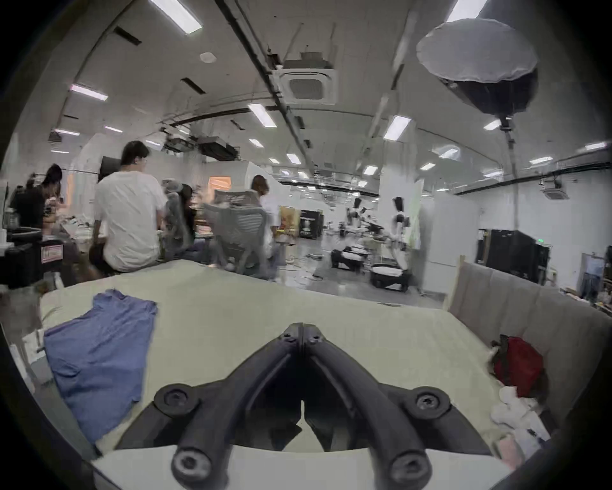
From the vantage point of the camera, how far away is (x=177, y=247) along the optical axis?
1433 millimetres

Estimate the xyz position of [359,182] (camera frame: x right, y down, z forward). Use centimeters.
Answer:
(226.8, -266.6, 726.1)

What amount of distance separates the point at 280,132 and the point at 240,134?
188.9 cm

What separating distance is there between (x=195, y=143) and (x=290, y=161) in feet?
13.410

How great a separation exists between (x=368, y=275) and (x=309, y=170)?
584.8 centimetres

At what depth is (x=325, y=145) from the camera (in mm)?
6935

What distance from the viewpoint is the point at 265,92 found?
353.2 centimetres

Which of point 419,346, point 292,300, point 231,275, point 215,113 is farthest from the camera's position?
point 215,113

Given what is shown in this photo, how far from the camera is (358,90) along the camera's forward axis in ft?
12.060

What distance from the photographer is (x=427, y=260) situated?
2.577 m

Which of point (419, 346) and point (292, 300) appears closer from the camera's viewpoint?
point (419, 346)

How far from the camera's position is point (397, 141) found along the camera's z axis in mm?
4937

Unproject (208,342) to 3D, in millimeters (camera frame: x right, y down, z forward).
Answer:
(-311, 310, 475)

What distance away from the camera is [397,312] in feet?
2.911

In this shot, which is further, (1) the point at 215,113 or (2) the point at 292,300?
(1) the point at 215,113

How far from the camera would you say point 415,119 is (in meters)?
4.270

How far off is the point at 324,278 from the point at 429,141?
636.7cm
